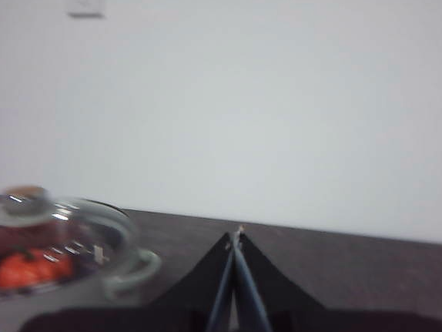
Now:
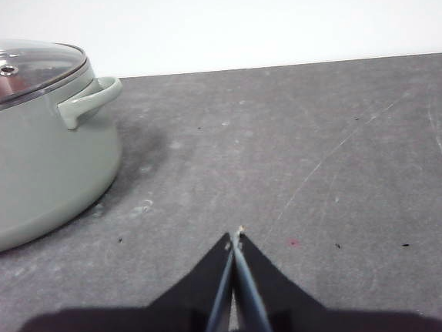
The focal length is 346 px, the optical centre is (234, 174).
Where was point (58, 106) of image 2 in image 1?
[105, 283]
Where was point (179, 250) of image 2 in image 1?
out of view
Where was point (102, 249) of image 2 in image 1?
out of view
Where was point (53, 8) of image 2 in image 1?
[107, 149]
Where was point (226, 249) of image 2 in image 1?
on the gripper
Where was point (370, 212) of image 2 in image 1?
out of view
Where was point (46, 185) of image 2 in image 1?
out of view
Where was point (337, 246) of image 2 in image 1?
out of view
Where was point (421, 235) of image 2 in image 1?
out of view
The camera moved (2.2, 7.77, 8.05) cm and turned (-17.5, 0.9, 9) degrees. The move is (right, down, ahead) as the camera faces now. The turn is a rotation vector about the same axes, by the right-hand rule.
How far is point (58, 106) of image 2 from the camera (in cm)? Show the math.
In image 1: (105, 283)
Lens distortion: small
Corrected for the turn = (105, 283) rotated by (17.5, -0.9, -9) degrees = (116, 193)
Disparity in y = 193 - 106 = 87 px
Pixels from centre = 193 - 174 = 19 px
Depth = (focal length × move down - pixels from centre × move ahead) / disparity = (346 × 7.77 - 19 × 8.05) / 87 = (2688.42 - 152.95) / 87 = 2535.47 / 87 = 29.1 cm
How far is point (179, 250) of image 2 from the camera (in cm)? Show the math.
In image 1: out of view, so can't triangulate
Depth by eye ≈ 30.6 cm
